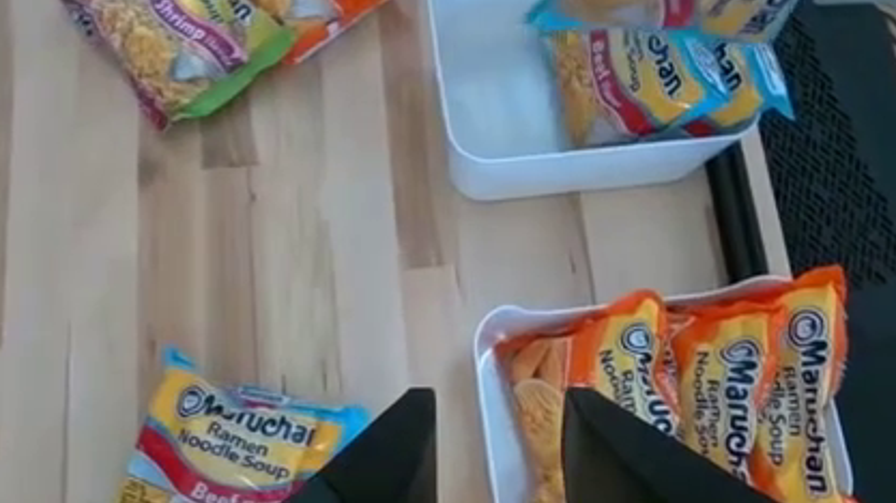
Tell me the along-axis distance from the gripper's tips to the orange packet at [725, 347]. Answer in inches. 10.0 inches.
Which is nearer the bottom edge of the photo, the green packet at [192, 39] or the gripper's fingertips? The gripper's fingertips.
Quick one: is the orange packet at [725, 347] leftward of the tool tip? No.
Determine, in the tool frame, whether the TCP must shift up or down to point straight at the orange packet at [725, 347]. Down.
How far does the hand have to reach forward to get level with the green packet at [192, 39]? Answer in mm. 402 millimetres.
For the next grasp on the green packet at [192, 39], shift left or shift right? Left.
